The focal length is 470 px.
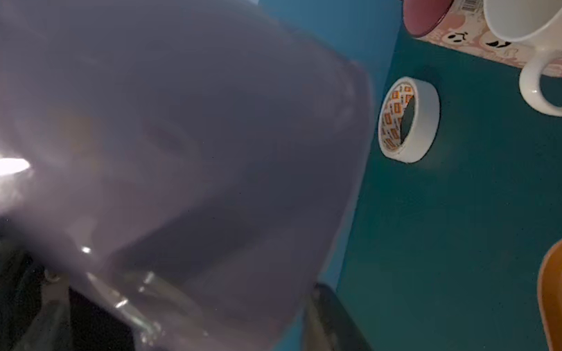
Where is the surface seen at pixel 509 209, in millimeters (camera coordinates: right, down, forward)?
(177, 17, 457)

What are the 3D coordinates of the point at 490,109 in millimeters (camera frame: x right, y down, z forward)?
(188, -65, 498)

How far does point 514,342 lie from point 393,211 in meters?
0.215

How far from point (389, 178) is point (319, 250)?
57.9cm

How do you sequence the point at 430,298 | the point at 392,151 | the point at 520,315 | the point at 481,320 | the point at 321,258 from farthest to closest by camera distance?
the point at 392,151 → the point at 430,298 → the point at 481,320 → the point at 520,315 → the point at 321,258

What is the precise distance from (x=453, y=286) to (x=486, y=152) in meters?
0.118

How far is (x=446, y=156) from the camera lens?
1.815 ft

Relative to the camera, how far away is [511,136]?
1.530 ft

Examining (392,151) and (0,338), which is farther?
(392,151)

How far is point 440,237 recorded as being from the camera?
0.542 meters

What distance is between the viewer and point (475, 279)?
488 mm

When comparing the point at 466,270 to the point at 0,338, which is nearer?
the point at 0,338

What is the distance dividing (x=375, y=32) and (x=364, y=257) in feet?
0.976

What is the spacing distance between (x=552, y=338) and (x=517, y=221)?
0.288ft

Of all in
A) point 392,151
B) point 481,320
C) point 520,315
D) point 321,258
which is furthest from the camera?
point 392,151

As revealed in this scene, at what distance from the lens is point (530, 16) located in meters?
0.330

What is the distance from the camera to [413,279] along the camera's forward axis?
0.574 meters

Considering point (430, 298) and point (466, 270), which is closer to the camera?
point (466, 270)

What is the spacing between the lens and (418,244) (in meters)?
0.577

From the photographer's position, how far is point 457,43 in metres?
0.385

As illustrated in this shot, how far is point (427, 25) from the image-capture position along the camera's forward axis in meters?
0.377

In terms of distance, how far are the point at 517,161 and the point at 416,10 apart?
146mm

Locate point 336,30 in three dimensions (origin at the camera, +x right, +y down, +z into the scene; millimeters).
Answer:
(82, -207, 725)
